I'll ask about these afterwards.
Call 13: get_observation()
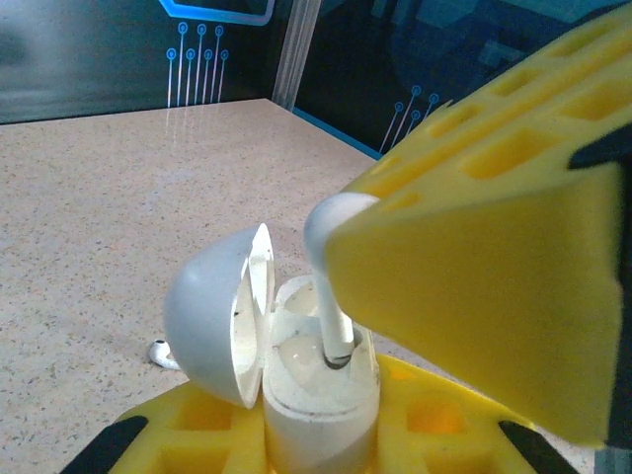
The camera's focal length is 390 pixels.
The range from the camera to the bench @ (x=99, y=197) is 41.2 centimeters.
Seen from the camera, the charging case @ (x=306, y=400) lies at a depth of 5.9 centimeters.
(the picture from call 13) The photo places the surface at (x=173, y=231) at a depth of 40.3 centimeters.
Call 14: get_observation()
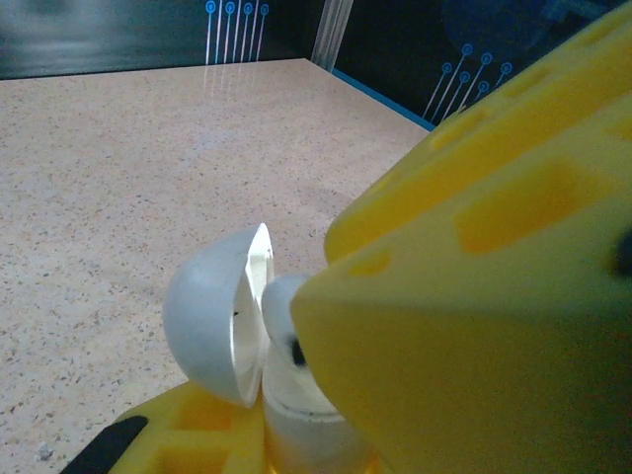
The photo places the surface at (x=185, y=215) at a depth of 35.5 centimeters.
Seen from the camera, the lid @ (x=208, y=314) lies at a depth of 5.8 centimeters.
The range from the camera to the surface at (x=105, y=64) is 51.7 centimeters.
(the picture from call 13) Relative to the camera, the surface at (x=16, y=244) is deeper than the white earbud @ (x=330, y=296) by 26.5 centimeters.
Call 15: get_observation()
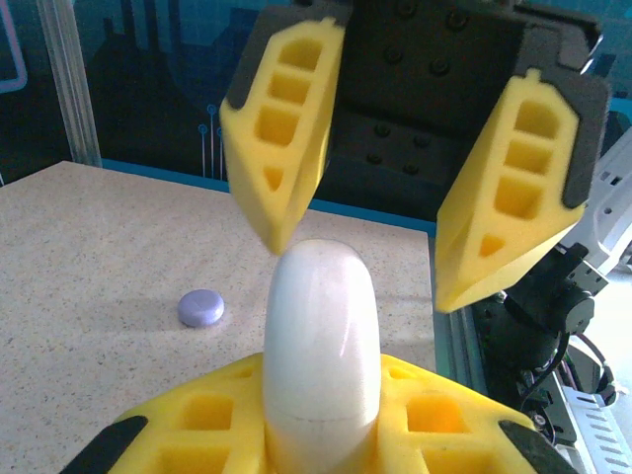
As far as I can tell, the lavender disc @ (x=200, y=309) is 41.1 centimeters from the camera.
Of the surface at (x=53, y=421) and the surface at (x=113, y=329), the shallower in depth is the surface at (x=53, y=421).
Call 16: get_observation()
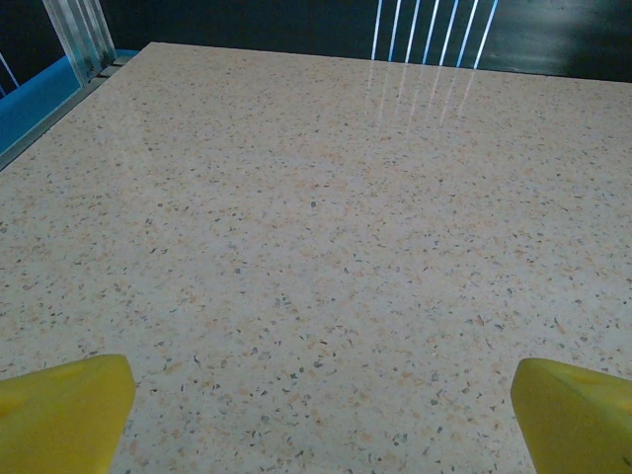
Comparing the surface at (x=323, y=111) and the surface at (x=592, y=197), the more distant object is the surface at (x=323, y=111).
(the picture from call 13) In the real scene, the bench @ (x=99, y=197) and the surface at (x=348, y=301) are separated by 42.9 centimeters, point to point.
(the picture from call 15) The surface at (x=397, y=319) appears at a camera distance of 46.1 centimeters.
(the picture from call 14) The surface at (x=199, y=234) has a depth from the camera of 34.1 centimeters.
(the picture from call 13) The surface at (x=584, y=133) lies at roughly 3.9 centimeters from the camera.
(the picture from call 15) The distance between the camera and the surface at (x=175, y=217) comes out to 60.9 centimeters.
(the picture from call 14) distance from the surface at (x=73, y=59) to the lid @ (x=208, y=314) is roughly 56.9 centimeters
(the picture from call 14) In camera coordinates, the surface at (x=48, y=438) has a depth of 20.2 centimeters.
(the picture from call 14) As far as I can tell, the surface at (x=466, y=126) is 6.3 centimeters from the camera.
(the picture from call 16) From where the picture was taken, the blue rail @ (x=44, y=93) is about 38.8 centimeters away.
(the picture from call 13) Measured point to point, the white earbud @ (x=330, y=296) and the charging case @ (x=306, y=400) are 1.7 centimeters apart.
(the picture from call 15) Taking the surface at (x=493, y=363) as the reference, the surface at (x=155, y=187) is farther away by 28.1 centimeters.
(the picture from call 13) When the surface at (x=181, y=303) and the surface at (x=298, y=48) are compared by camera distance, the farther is the surface at (x=298, y=48).
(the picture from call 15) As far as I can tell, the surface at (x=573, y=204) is 9.1 centimeters from the camera.
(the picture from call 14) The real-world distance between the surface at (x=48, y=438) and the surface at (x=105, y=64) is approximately 48.6 centimeters.
